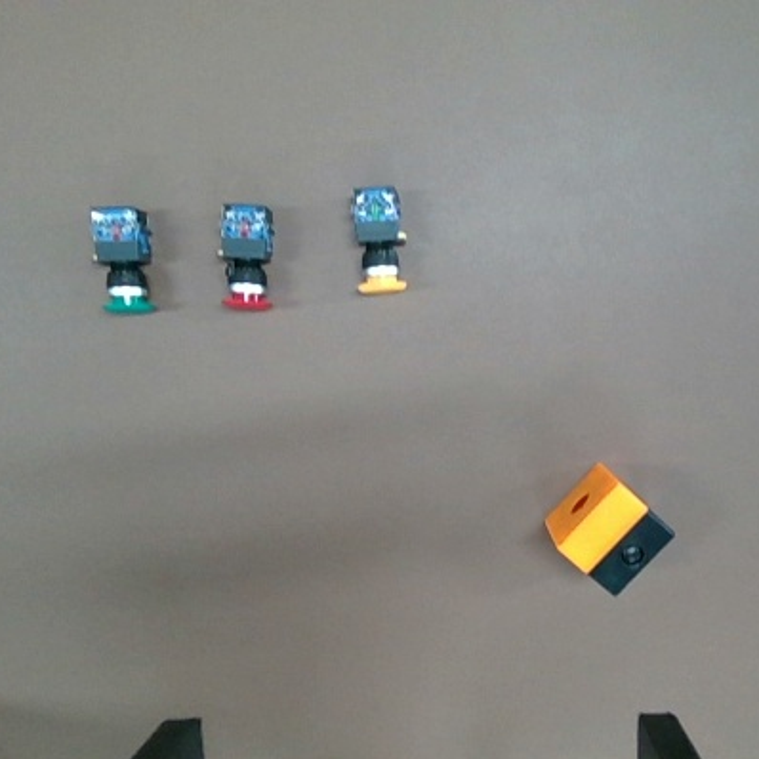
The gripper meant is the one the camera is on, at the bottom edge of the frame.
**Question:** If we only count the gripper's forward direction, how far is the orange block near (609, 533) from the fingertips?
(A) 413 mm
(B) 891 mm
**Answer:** A

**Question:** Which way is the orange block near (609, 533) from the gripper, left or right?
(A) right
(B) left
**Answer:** A

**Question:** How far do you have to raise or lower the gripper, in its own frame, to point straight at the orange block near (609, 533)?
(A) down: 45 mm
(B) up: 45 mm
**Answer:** A

